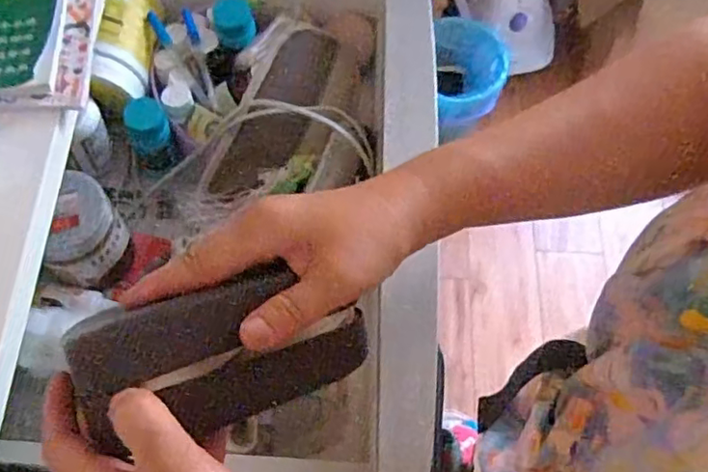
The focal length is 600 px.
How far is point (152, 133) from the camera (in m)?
0.578
